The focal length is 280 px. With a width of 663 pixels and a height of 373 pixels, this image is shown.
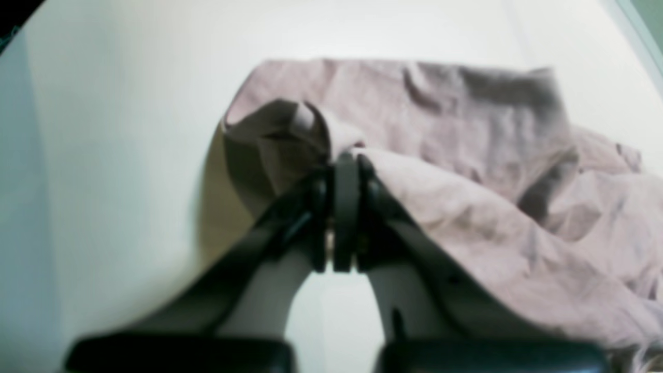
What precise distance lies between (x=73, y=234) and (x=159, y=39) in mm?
136

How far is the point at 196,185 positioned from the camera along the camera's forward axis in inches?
7.32

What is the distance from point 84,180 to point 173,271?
76 millimetres

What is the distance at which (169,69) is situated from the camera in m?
0.189

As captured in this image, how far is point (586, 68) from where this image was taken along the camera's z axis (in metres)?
0.349

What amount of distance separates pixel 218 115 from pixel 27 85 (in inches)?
4.22

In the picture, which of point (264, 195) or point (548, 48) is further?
point (548, 48)

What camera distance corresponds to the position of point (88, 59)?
174 millimetres

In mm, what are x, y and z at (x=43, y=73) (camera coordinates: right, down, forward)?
(-177, -70, 166)

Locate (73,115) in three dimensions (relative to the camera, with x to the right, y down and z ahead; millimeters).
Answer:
(-160, -45, 169)

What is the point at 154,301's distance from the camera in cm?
17.2

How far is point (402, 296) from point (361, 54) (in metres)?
0.218

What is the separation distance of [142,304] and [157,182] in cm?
7.6

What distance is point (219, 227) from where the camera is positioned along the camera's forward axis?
0.615 feet

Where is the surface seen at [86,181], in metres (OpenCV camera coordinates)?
(-0.151, -0.005, 0.167)

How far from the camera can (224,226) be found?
0.188 m

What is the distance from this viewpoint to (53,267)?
0.519ft

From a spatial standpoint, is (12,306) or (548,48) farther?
(548,48)

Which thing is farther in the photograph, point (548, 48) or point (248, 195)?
point (548, 48)

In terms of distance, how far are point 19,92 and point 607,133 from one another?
55.9 cm

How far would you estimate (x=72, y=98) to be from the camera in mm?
169
